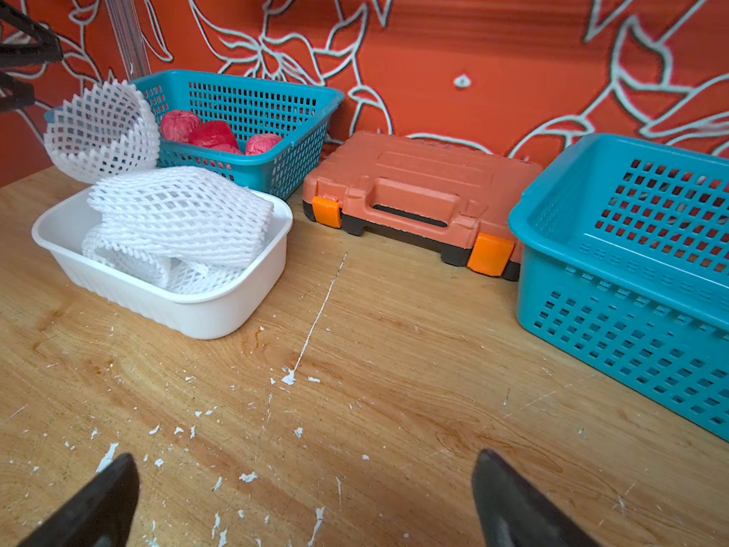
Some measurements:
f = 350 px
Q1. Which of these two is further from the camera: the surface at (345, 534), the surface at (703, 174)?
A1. The surface at (703, 174).

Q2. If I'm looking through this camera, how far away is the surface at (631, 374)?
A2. 306 mm.

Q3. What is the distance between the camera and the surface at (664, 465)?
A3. 276 mm.

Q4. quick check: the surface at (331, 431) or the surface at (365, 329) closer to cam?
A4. The surface at (331, 431).

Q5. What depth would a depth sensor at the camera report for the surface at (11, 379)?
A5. 244 mm.

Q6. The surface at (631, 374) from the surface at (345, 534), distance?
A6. 247 mm.

